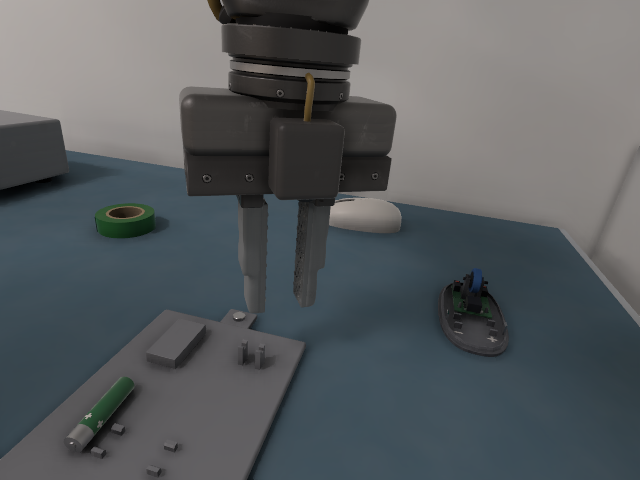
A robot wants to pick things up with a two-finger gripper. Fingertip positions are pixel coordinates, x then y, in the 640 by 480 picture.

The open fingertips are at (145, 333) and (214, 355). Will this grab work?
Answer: Yes

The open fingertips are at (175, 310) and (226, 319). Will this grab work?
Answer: No

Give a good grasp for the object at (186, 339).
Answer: [[149, 337], [207, 352]]

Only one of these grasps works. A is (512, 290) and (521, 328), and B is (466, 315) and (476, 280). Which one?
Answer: B

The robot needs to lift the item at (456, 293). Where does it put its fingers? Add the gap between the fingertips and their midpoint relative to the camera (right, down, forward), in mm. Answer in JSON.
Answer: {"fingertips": [[444, 285], [496, 297]], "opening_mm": 47, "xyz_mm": [142, 49, 369]}

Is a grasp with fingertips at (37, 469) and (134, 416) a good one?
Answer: No

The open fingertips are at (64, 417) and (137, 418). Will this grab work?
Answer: Yes

